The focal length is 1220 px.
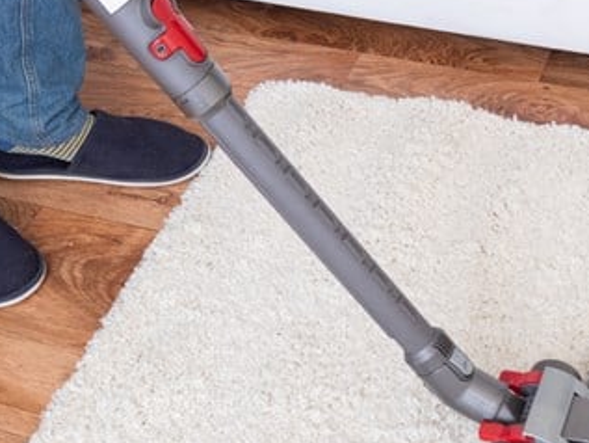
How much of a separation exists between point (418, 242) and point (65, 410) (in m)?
0.41

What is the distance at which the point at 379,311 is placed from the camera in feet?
3.16

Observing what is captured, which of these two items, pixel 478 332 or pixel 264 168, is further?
pixel 478 332

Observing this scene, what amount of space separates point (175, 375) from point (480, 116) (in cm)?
50

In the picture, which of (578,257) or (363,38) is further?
(363,38)

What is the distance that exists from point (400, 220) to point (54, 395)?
1.35 feet

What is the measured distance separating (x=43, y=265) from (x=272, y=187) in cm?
52

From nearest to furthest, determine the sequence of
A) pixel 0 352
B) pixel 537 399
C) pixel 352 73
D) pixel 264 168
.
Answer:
pixel 264 168 < pixel 537 399 < pixel 0 352 < pixel 352 73

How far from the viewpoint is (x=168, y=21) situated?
83 cm

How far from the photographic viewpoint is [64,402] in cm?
119

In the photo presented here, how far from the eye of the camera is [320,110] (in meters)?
1.48

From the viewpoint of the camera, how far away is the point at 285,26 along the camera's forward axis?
5.38ft

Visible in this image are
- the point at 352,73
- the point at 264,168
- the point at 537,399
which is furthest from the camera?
the point at 352,73

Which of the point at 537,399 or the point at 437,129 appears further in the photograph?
the point at 437,129

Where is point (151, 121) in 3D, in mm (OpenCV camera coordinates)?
(-168, -116, 1447)

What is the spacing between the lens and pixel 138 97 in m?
1.54

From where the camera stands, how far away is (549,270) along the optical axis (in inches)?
49.5

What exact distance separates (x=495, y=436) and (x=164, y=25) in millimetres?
450

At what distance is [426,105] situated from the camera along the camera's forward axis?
1474 mm

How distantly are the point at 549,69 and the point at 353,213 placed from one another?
0.36 metres

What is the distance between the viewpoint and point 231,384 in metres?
1.19

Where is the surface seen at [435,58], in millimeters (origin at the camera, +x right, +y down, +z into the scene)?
(181, -208, 1568)

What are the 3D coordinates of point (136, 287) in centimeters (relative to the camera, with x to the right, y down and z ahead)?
(-17, 7, 129)
